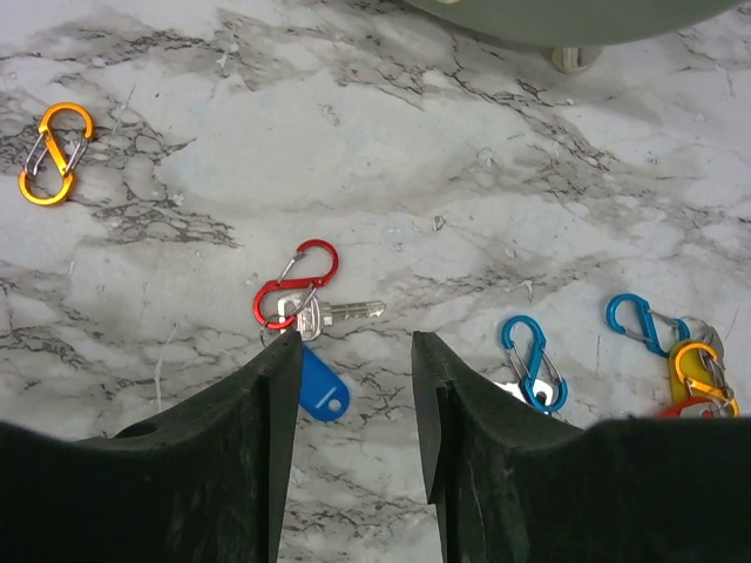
Straight-line distance from the fingertips of the gripper to the red clip near (279,284): greater than 50 mm? Answer in JSON.
Answer:
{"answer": true}
Tell me if the blue key near (324,393) is on the left or right side of the fingertips as seen in the image. Answer in JSON.
Answer:
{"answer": "left"}
In image coordinates, must the blue key near (324,393) move up or down to reach the red clip near (279,284)? Answer in JSON.
Answer:
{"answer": "up"}
Is 50 mm forward too far, in the sense that the gripper's fingertips would go past the blue key near (324,393)? Answer in JSON.
Answer:
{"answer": true}
